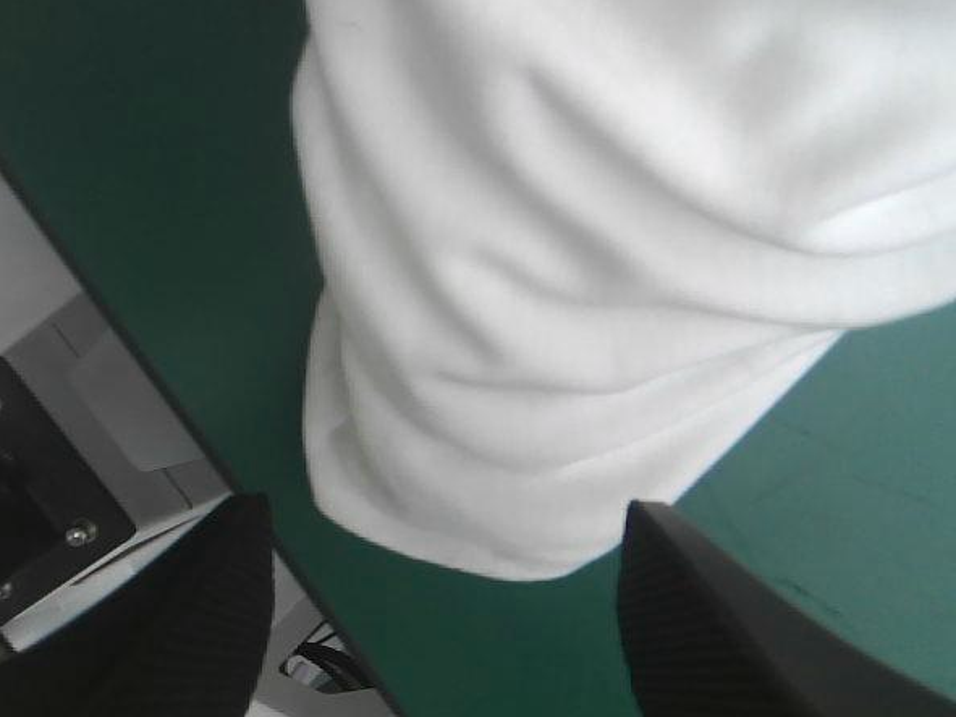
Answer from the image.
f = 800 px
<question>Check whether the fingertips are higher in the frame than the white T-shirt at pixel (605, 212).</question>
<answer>no</answer>
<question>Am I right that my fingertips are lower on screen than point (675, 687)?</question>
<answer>no</answer>
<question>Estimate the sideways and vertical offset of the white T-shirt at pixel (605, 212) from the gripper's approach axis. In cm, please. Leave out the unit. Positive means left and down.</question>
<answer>(-2.2, -5.1)</answer>
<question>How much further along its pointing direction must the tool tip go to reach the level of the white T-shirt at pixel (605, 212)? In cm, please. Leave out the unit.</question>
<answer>0.7</answer>
